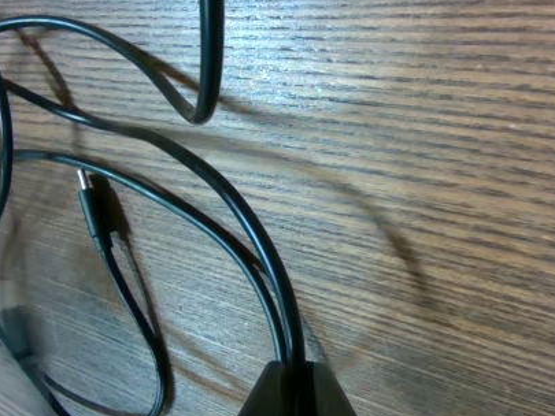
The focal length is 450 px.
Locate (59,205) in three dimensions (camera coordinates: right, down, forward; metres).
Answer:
(-0.080, -0.001, 0.167)

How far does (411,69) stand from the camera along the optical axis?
0.318 feet

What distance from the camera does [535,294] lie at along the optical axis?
0.303 ft

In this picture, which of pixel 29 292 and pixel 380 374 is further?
pixel 29 292

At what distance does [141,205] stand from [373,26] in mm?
90

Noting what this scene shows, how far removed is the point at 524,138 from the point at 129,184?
112 millimetres

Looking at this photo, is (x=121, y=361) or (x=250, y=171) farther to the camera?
(x=121, y=361)

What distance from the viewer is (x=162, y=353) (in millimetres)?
155

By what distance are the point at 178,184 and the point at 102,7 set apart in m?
0.059

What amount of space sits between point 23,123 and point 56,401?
0.119m

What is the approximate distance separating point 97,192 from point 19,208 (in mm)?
48

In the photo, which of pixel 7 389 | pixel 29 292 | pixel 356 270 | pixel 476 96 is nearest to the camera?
pixel 476 96

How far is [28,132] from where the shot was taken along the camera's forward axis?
0.552 feet

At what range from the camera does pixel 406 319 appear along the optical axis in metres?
0.108

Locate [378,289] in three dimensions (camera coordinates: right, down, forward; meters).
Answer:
(0.026, 0.021, 0.110)

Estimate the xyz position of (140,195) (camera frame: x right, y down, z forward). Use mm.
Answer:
(-44, -4, 146)

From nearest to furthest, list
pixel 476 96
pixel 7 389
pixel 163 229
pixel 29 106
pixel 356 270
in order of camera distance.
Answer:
pixel 476 96 < pixel 356 270 < pixel 163 229 < pixel 29 106 < pixel 7 389

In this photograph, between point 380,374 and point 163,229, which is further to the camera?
point 163,229

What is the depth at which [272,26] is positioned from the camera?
0.112m

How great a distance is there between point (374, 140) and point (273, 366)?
5.5 cm

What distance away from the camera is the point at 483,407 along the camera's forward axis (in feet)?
0.336

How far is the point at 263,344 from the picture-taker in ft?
0.433

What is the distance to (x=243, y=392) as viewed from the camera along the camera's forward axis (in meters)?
0.140
